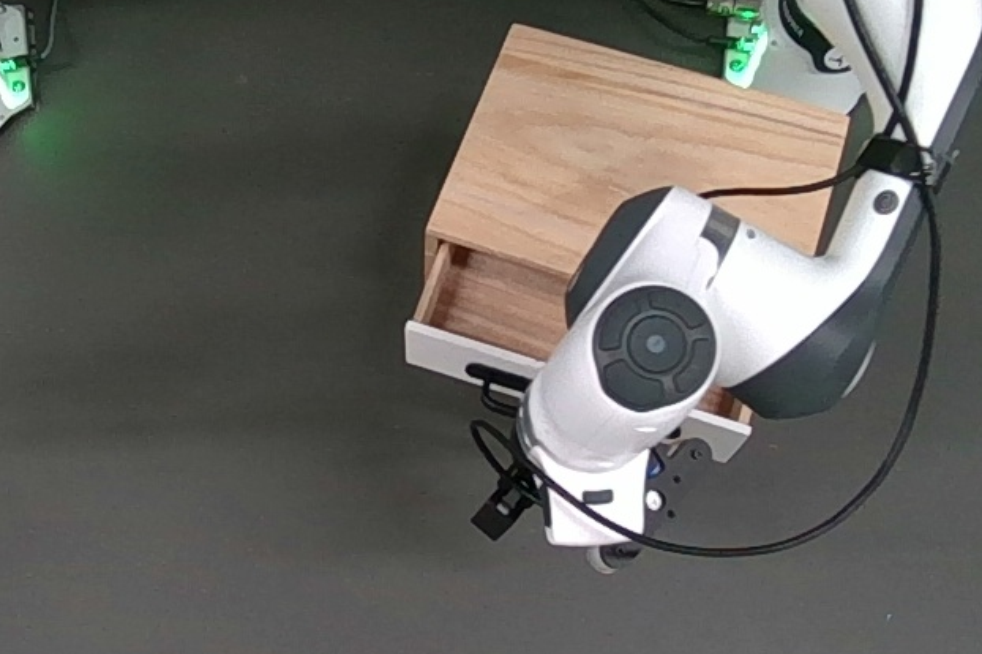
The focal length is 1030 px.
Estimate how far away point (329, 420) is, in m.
1.12
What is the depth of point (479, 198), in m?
0.97
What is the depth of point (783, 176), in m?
0.96
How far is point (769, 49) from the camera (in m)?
1.17
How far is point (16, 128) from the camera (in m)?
1.27
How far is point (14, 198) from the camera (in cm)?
123.9
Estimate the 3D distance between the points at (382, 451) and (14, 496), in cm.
39.9
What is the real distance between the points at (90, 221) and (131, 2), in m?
0.33
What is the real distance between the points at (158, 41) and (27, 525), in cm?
64.3
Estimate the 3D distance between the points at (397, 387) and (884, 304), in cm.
59.3
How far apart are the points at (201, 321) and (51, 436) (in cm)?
21.0
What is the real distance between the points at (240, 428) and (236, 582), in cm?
16.9
